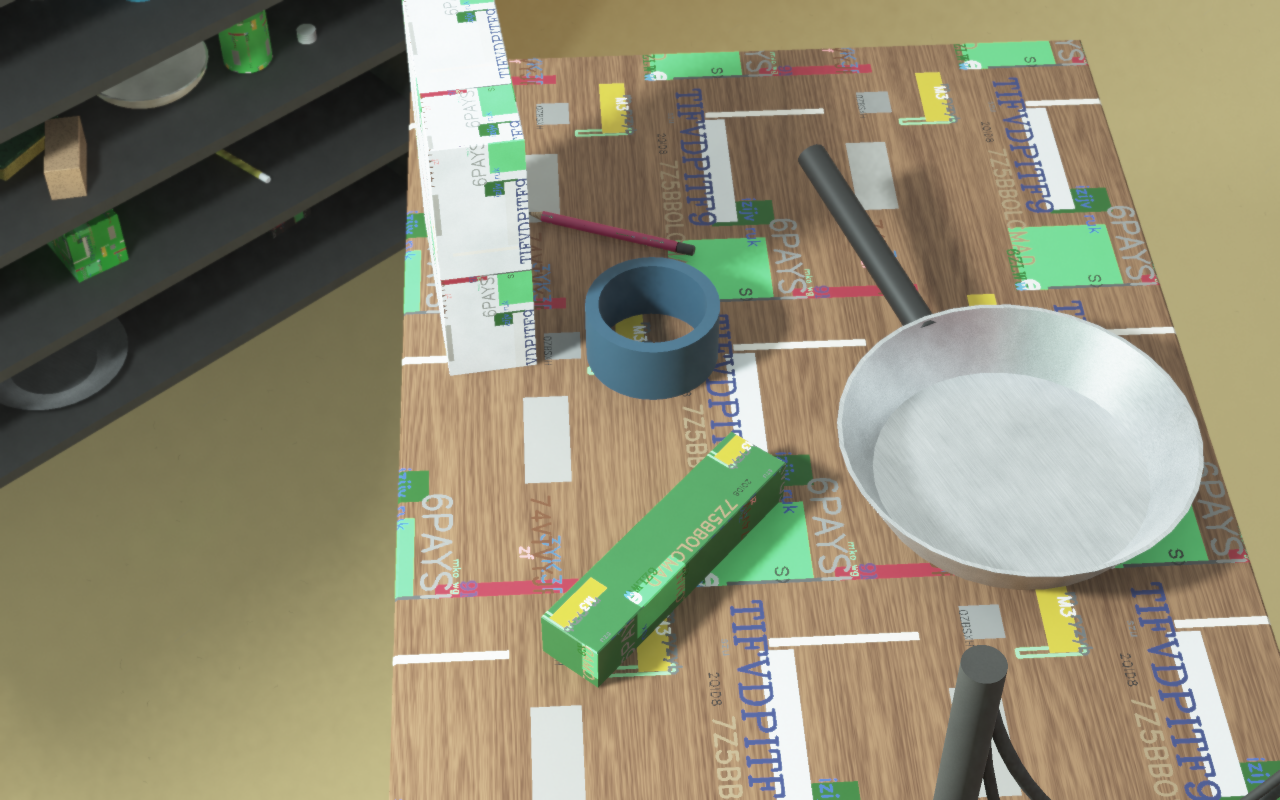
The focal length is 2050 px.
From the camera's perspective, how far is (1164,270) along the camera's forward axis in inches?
111.97

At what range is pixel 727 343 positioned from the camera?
1.472 meters

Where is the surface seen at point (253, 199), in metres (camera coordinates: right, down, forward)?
(-0.504, -0.262, 2.674)

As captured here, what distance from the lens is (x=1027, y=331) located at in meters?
1.436

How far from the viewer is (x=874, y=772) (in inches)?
48.42

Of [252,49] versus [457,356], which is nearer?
[457,356]

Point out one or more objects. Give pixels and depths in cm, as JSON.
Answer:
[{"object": "box", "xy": [472, 182], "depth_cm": 132.2}]

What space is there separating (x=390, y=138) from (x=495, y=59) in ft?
4.675

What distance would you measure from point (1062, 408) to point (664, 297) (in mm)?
292

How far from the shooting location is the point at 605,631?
1.254m

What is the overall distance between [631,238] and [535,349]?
0.468 ft

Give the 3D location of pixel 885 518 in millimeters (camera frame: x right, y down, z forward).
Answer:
(156, 75, 1304)

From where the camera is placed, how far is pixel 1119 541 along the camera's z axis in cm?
134.4

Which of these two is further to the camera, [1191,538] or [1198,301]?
[1198,301]

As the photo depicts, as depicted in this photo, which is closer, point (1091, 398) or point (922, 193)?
point (1091, 398)

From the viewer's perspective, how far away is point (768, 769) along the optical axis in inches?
48.47

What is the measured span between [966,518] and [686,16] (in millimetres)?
2002

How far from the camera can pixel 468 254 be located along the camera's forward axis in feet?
4.485
